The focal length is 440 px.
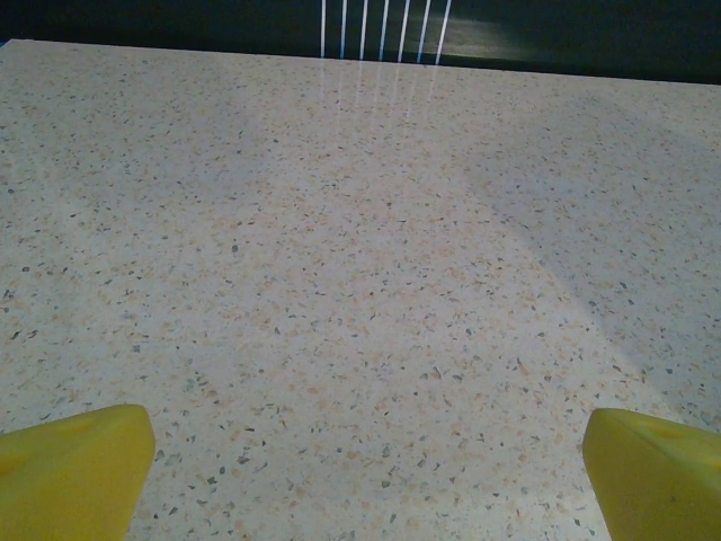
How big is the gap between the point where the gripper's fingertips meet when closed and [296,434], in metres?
0.09

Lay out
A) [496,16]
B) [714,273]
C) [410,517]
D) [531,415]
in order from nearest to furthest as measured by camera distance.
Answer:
[410,517] → [531,415] → [714,273] → [496,16]

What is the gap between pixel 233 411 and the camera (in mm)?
175

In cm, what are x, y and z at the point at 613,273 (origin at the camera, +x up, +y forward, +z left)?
(-0.2, 24.5, -14.3)

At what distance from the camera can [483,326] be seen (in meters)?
0.21

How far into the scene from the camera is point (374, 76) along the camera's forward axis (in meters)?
0.39

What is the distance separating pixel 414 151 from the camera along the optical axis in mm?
311

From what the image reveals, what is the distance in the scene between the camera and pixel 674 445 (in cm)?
7.2

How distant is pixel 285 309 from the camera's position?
211 millimetres

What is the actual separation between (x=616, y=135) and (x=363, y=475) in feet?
1.11

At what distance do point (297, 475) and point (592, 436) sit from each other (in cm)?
10.8

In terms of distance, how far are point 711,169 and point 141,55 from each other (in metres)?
0.47

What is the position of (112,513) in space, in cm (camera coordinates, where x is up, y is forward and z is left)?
(-4.5, 8.1, 4.6)

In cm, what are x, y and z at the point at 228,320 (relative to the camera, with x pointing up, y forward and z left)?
(-2.4, 20.4, 6.1)

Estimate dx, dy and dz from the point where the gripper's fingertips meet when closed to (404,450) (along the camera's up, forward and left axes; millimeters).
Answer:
(-36, 77, -16)

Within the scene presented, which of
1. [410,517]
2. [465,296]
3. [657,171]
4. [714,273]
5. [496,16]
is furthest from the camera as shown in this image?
[496,16]

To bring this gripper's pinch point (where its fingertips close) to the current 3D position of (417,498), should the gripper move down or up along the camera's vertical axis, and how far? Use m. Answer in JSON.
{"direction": "down", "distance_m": 0.049}

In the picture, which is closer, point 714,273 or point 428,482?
point 428,482

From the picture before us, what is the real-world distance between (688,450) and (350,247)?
18.6 centimetres

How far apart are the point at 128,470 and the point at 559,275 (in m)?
0.22

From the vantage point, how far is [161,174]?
27.2 centimetres

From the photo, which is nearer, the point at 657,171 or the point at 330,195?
the point at 330,195

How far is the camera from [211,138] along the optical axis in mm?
302

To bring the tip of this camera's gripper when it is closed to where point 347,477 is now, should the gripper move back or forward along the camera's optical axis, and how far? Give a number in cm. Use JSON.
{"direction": "forward", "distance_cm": 6.9}

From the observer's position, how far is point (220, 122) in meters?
0.32

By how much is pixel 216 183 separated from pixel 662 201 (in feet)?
0.97

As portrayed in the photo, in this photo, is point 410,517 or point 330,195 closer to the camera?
point 410,517
